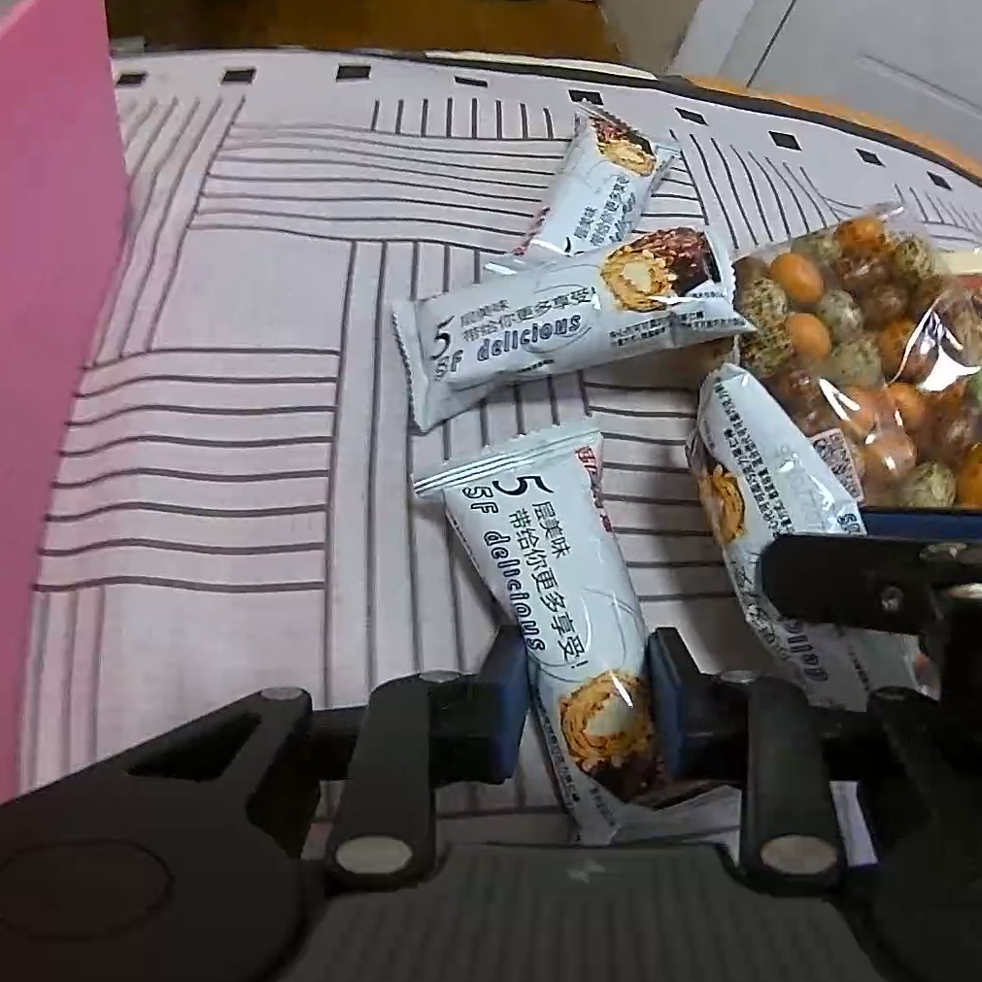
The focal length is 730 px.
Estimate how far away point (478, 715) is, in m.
0.104
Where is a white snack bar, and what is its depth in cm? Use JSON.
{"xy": [661, 290], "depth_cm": 19.1}
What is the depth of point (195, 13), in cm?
98.6
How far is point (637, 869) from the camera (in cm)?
6.1
